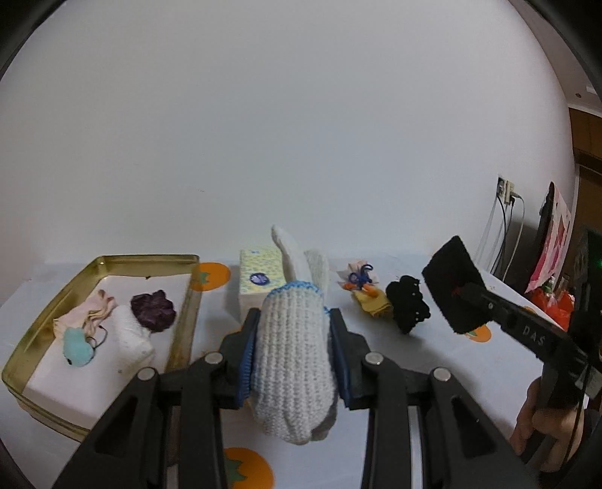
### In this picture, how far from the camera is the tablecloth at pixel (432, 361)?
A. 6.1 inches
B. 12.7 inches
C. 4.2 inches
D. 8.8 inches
D

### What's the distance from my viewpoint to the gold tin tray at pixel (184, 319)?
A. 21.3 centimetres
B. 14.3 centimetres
A

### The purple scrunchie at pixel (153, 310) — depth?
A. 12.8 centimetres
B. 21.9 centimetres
B

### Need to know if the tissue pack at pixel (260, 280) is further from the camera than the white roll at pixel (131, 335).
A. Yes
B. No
A

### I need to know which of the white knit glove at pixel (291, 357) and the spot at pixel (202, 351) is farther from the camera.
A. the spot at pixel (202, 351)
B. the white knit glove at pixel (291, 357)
A

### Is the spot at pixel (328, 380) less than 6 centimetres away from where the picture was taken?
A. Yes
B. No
B

